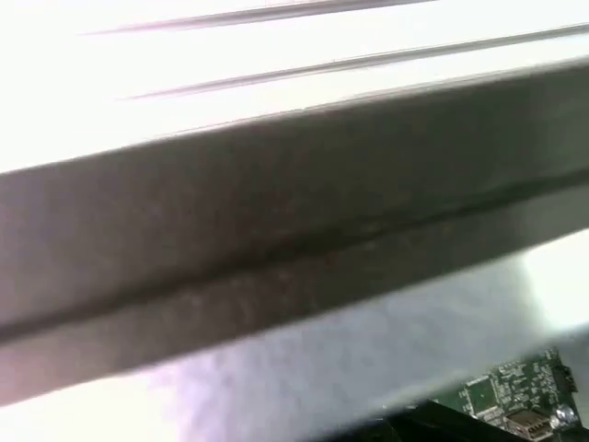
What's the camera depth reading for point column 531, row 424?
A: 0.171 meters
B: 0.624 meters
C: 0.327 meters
A
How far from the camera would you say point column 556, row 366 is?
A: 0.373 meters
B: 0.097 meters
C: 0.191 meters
C
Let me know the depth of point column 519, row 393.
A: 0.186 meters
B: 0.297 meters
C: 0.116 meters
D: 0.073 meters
A
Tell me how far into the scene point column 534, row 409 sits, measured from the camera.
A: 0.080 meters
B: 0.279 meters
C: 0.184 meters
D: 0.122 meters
C
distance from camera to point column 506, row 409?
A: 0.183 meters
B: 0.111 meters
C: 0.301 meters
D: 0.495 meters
A
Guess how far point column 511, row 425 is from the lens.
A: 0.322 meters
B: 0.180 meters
B
